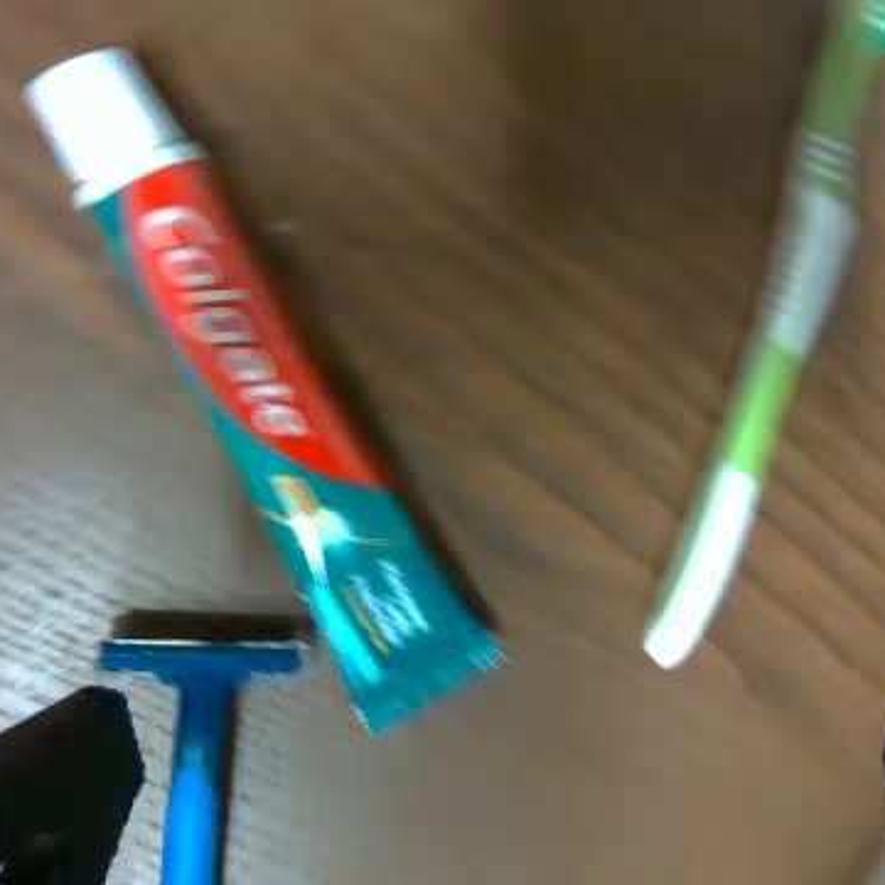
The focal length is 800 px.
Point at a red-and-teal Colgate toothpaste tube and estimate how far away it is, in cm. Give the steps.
Pixel: (414, 642)
Endpoints: (77, 56), (437, 694)
Span in pixels = sqrt((437 - 77)^2 + (694 - 56)^2) = 733 px
Real span ≈ 14.5 cm
Depth = focal length * real span / span in pixels = 800 * 14.5 / 733 = 15.8 cm
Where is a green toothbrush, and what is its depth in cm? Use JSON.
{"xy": [856, 52], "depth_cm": 19.6}
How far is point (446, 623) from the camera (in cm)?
17.8
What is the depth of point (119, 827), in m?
0.090
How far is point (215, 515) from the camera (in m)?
0.175
